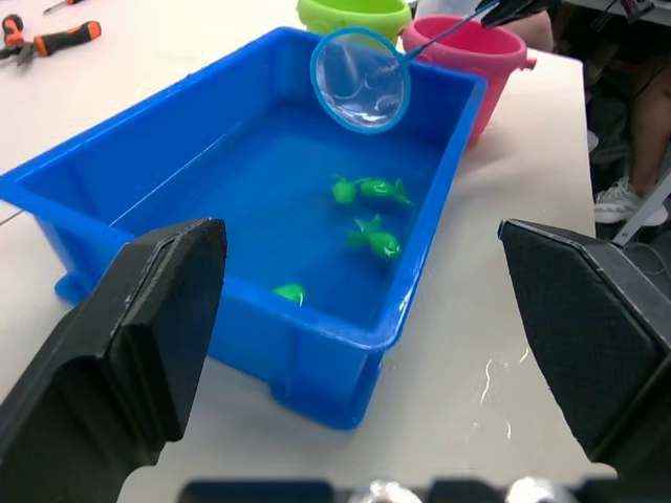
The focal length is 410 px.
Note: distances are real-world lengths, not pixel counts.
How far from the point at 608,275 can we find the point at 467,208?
0.27 meters

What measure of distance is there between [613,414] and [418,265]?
0.12 m

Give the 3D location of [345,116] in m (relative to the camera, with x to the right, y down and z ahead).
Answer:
(0.008, -0.094, 0.286)

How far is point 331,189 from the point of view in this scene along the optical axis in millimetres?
303

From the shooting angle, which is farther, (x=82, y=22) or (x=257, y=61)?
(x=82, y=22)

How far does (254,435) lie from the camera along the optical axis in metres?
0.19

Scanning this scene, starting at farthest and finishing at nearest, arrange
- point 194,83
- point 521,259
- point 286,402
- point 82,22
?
point 82,22 > point 194,83 > point 286,402 > point 521,259

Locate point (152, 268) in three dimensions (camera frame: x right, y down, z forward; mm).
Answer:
(-29, 3, 65)

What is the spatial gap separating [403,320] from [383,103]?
18.7 centimetres

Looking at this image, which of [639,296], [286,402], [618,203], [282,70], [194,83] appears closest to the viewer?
[639,296]

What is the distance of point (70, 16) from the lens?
0.55 meters

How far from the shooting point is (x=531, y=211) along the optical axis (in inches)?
13.38

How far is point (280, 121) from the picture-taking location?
0.37 metres

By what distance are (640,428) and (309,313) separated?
105 mm

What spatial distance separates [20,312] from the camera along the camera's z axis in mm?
220

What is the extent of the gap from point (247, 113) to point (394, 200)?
0.14 meters

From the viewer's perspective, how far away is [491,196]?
34.1cm

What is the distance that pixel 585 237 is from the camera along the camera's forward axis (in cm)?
7.5

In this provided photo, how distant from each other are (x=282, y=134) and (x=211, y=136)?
71 mm

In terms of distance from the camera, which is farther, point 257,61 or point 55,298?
point 257,61

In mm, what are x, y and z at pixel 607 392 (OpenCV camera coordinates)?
(43, 22, 63)

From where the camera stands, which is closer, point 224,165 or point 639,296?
point 639,296

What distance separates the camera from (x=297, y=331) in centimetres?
15.3
